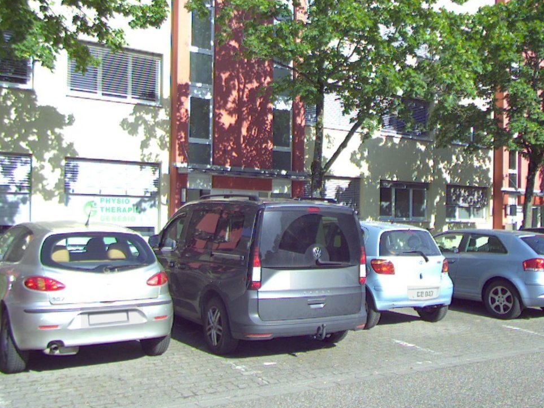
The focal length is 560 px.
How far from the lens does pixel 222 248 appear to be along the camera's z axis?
627cm

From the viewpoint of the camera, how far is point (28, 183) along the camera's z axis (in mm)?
15642

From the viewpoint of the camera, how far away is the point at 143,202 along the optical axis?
58.1ft

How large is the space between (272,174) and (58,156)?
23.7ft

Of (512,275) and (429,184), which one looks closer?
(512,275)

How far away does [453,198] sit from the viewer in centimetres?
2535

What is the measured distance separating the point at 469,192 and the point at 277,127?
10474 millimetres

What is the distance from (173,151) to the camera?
57.5 feet

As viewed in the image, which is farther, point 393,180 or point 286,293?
point 393,180

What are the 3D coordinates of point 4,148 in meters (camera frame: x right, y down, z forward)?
(-7.52, -1.49, 15.49)

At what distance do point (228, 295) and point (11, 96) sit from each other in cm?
1224

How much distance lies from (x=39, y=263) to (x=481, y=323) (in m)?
6.30

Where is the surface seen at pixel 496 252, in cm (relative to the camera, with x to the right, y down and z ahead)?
(377, 79, 947)

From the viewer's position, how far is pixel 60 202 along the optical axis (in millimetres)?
16240

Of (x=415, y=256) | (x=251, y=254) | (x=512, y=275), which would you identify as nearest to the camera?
(x=251, y=254)

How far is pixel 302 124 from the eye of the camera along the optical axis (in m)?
20.6

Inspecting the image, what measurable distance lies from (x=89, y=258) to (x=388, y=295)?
168 inches

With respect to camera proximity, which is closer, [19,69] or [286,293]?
[286,293]

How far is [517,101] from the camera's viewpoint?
20.9 meters

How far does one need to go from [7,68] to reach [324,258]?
1295 cm

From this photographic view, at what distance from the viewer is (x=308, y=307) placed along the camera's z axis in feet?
20.5

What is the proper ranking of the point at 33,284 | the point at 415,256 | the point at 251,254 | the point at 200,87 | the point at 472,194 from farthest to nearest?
1. the point at 472,194
2. the point at 200,87
3. the point at 415,256
4. the point at 251,254
5. the point at 33,284

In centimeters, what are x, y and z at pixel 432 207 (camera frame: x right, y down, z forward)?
(699, 16, 2446)
